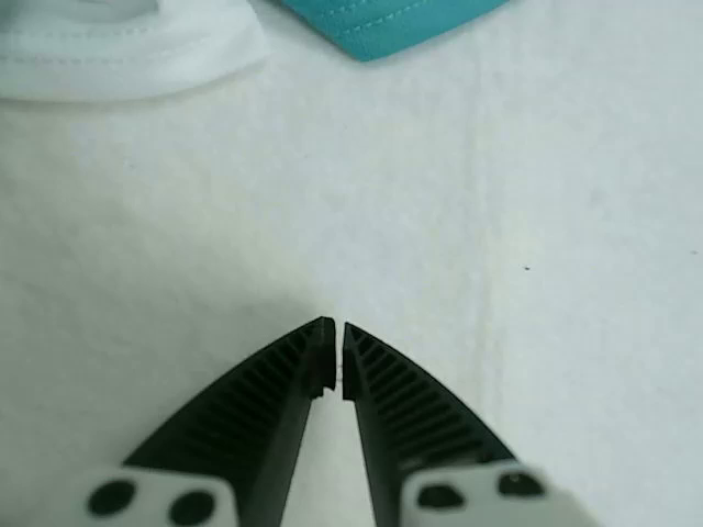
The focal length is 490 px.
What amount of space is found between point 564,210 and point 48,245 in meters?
0.14

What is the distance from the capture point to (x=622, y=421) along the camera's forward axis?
151 millimetres

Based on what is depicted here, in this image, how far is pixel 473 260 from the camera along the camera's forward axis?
5.70 inches

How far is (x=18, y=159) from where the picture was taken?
126mm

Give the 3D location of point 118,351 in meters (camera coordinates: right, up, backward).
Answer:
(-0.063, -0.023, -0.128)

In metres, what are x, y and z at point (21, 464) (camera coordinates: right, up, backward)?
(-0.086, -0.050, -0.124)

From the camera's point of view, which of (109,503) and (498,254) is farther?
(498,254)

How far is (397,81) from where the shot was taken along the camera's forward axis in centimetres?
14.3

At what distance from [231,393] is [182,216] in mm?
55

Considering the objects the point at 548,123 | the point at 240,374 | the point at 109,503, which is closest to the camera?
the point at 109,503

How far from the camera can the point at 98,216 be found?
129 mm

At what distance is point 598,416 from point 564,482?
22 millimetres

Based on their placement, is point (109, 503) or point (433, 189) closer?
point (109, 503)

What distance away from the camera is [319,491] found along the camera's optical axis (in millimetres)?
135

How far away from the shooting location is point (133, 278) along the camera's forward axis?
13.0 cm

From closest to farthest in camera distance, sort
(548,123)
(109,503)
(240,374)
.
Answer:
1. (109,503)
2. (240,374)
3. (548,123)

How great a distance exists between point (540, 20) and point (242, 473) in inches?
5.84

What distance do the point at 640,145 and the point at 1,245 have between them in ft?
0.60

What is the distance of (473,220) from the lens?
0.476 feet

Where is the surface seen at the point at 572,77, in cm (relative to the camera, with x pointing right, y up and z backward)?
(6.4, 5.7, -15.2)

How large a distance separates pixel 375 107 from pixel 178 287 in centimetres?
7.4

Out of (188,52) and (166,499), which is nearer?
(166,499)

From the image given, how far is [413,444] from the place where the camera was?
8.7 cm
